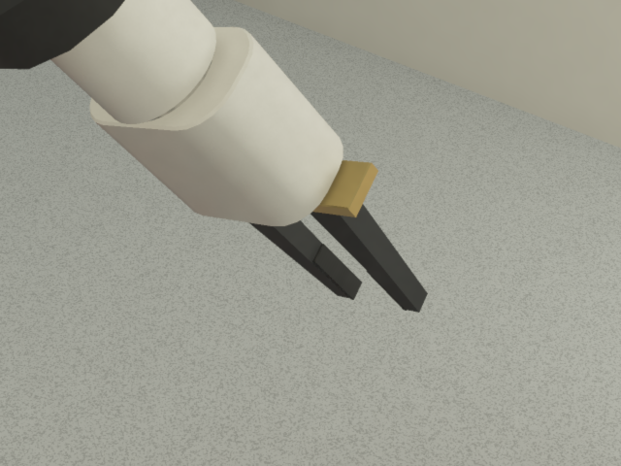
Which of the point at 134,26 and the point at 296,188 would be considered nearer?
the point at 134,26

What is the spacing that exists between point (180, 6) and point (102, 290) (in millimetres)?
2083

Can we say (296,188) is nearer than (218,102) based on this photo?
No

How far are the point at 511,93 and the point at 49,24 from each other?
3.03 m

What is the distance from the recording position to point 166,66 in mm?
327

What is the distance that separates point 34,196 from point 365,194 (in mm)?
2430

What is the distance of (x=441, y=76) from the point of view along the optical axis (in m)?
3.38

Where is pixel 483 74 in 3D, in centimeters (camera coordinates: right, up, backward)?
(53.0, 48.6, -326.4)

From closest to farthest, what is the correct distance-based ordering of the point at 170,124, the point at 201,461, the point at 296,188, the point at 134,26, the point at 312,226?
1. the point at 134,26
2. the point at 170,124
3. the point at 296,188
4. the point at 201,461
5. the point at 312,226

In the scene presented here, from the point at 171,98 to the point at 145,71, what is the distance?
13 mm

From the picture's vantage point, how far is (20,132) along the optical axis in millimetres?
2975

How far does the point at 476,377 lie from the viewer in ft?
7.08

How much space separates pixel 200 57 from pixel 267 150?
3.7cm

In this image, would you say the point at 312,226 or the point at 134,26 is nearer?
the point at 134,26

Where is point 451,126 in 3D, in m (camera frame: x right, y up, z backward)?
(0.411, 0.310, -3.107)

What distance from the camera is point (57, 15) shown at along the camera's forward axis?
0.29m

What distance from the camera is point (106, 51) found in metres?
0.32

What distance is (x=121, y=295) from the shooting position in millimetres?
2348

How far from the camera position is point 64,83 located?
10.668 ft

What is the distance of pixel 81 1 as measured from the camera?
0.29 meters

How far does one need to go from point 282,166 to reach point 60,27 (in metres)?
0.09

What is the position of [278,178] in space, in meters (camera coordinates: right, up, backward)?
(-0.010, 0.018, -0.353)

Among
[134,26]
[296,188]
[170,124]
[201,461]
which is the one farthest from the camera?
[201,461]
